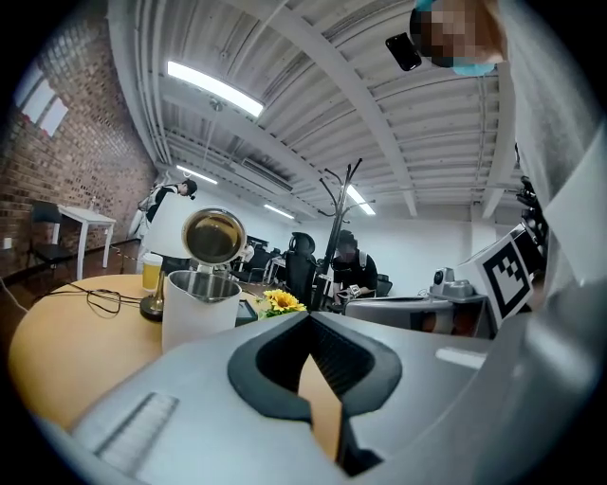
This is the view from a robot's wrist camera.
How much is the distance from pixel (x=421, y=258) to pixel (x=370, y=232)?
[a] 1.45 m [b] 0.77 m
=> [a] 1.45 m
depth of pixel (x=421, y=258)
[a] 1.44 m [b] 2.71 m [c] 0.41 m [d] 0.77 m
=> [b] 2.71 m
I need to know which is nearer the camera, pixel (x=215, y=263) or pixel (x=245, y=194).
[a] pixel (x=245, y=194) [b] pixel (x=215, y=263)
=> [b] pixel (x=215, y=263)
Compare the depth of pixel (x=190, y=153) and pixel (x=313, y=199); which is closer to the camera?
[a] pixel (x=190, y=153) [b] pixel (x=313, y=199)
=> [a] pixel (x=190, y=153)
Where along the depth axis is pixel (x=370, y=232), counting from the camera?
[a] 3.70 m [b] 6.36 m
=> [a] 3.70 m
Estimate the distance between the camera and pixel (x=372, y=233).
[a] 9.16 m [b] 3.67 m [c] 14.49 m [d] 5.80 m
=> [b] 3.67 m
From pixel (x=313, y=199), how far is pixel (x=215, y=263)?
[a] 4.36 m [b] 6.55 m
=> [a] 4.36 m
Determine the distance from pixel (x=245, y=194) to pixel (x=190, y=153).
[a] 4.48 m [b] 2.34 m
=> [b] 2.34 m
